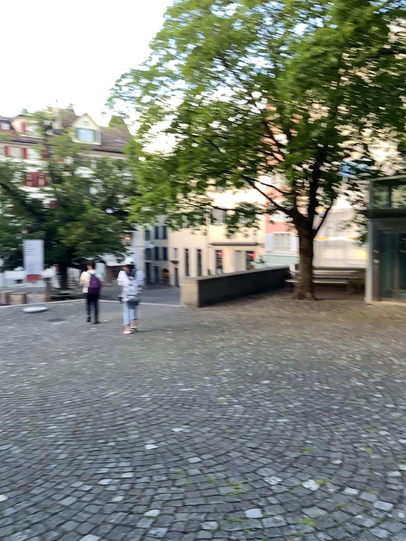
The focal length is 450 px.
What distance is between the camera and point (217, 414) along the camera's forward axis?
3.94 metres

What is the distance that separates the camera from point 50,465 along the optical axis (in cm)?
308

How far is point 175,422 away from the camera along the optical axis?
12.4ft

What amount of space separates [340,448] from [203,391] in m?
1.84

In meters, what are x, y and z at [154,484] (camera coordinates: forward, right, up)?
(2.72, -0.29, -1.32)

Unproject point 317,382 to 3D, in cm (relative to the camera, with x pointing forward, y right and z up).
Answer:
(474, 120, -124)

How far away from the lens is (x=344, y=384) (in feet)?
15.1

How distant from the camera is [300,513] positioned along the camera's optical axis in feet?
7.68

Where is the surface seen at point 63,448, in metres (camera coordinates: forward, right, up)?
(3.36, -1.03, -1.36)

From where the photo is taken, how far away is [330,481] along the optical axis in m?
2.63

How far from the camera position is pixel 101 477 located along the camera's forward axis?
9.32ft

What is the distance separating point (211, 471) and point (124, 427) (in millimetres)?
1127

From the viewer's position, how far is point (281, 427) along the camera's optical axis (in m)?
3.56

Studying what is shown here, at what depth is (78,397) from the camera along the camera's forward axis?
4.65m
